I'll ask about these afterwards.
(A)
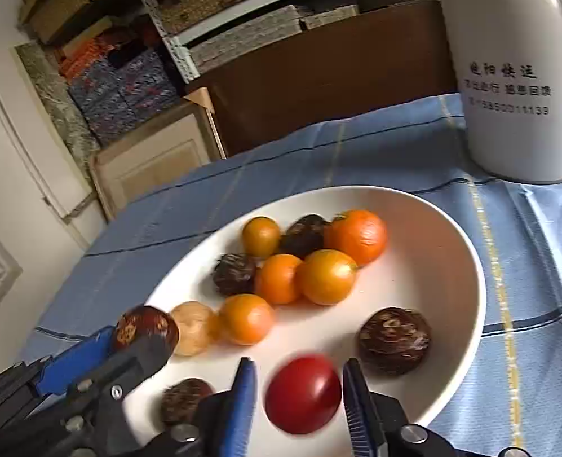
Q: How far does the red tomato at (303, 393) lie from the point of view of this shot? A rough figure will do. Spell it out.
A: eleven centimetres
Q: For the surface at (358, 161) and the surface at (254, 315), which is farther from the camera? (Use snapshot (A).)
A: the surface at (358, 161)
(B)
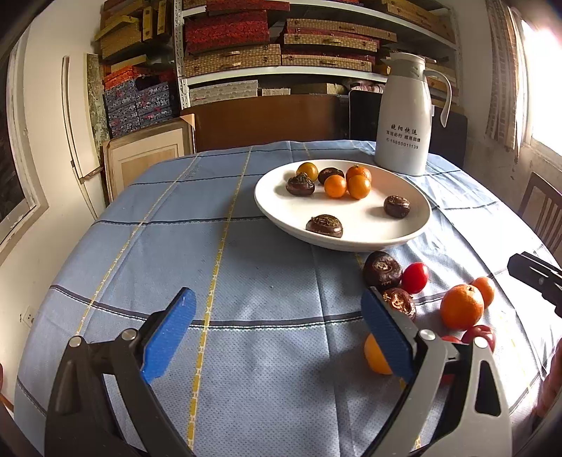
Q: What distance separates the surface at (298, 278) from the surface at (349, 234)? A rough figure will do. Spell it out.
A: nine centimetres
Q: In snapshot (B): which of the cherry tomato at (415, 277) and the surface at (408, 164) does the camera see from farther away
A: the surface at (408, 164)
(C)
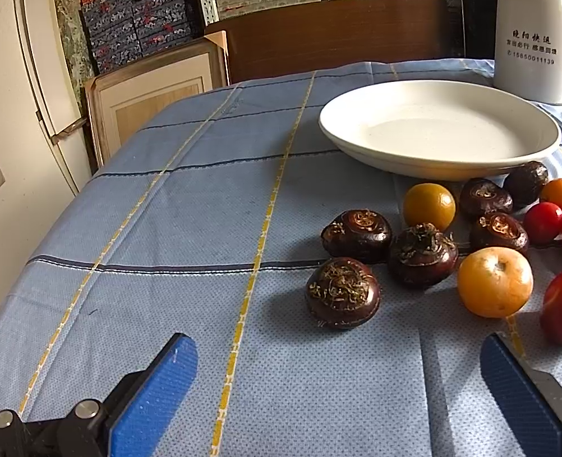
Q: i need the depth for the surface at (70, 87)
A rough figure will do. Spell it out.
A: one hundred twenty-one centimetres
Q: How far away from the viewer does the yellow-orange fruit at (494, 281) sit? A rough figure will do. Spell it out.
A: fifteen centimetres
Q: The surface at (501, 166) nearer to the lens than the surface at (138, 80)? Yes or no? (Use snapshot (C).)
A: yes
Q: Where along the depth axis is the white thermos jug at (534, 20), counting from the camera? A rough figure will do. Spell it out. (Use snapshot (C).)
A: thirty-three centimetres
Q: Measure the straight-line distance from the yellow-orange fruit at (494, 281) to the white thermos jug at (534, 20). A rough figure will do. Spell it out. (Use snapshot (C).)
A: forty-six centimetres
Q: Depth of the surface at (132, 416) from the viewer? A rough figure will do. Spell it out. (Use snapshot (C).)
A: seven centimetres
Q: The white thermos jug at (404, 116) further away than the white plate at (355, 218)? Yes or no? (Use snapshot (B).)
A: yes
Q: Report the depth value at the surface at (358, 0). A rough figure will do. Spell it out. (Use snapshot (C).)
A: one hundred two centimetres
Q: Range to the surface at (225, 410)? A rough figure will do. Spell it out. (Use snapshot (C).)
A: sixteen centimetres
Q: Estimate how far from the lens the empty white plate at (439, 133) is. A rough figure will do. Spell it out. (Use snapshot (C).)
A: thirty-four centimetres
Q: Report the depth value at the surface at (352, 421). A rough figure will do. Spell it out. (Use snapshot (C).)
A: fourteen centimetres
